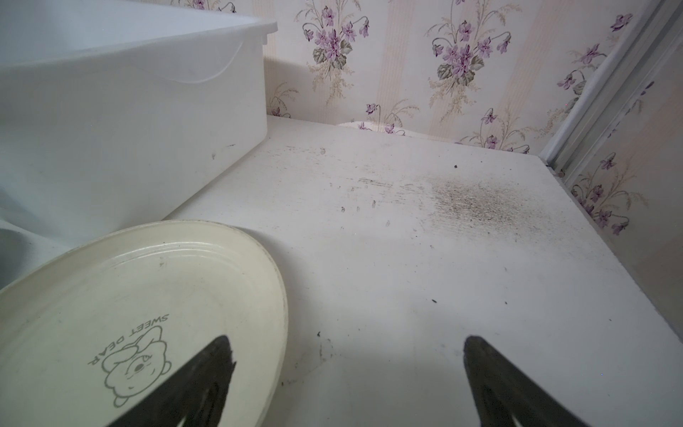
How far are the fingers' ends from the cream bear plate at [115, 313]? [mm]
Answer: Around 196 millimeters.
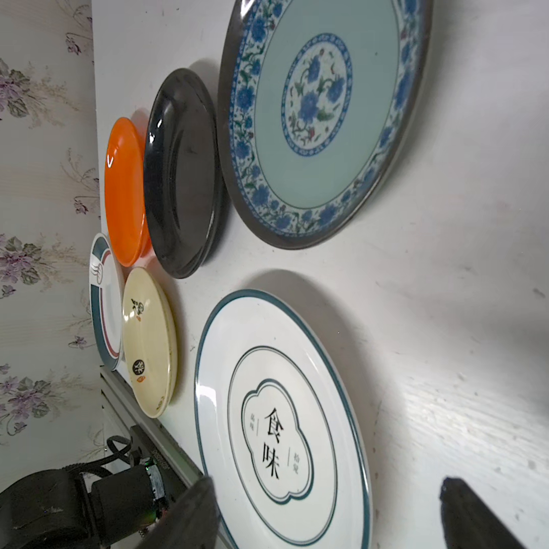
How far are the fingers' ends from the teal-patterned plate at [320, 61]? [mm]
Answer: Around 183 millimeters.
